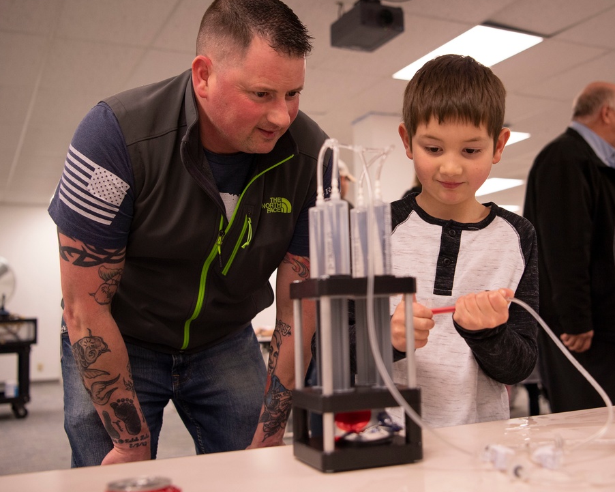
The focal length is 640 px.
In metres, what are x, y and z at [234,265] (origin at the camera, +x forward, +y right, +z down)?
(1.34, -0.15, 0.04)

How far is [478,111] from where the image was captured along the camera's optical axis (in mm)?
1056

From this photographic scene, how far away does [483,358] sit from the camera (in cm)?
98

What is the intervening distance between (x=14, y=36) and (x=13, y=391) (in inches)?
145

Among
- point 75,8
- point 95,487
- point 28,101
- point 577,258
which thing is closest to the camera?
point 95,487

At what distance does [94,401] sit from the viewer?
49.6 inches

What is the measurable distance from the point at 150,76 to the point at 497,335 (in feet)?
14.2

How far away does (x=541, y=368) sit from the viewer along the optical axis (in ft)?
8.35

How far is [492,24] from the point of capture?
399cm

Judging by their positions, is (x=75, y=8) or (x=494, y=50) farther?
(x=494, y=50)

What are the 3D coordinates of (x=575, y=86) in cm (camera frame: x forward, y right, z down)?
(517, 217, -129)

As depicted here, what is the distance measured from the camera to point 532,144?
6.98m

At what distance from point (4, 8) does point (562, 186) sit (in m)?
3.12

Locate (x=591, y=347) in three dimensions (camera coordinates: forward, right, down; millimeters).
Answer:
(2372, 1052, 376)

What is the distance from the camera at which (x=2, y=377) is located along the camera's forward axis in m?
10.3

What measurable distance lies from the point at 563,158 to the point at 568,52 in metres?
2.43

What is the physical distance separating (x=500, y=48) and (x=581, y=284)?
254 centimetres

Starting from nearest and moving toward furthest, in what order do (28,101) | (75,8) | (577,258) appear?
(577,258), (75,8), (28,101)

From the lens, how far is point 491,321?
824mm

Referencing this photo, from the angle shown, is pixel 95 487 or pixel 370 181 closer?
pixel 95 487

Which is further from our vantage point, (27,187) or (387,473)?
(27,187)

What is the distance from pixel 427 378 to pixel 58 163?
7.24 m

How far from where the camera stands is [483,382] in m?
1.10
